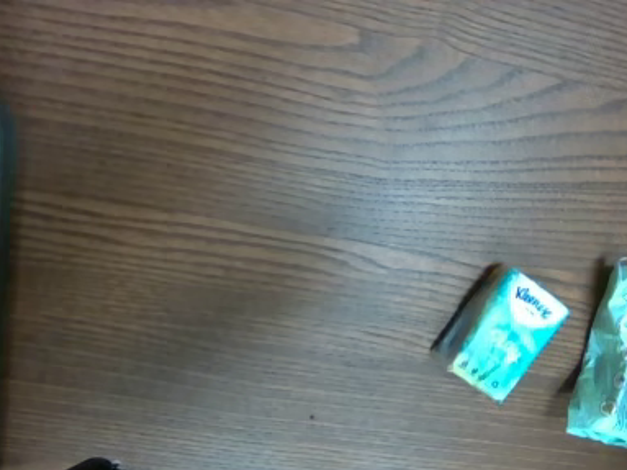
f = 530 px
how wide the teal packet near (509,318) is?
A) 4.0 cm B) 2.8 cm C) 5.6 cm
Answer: C
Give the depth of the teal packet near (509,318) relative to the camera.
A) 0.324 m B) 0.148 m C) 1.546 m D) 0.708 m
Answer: A
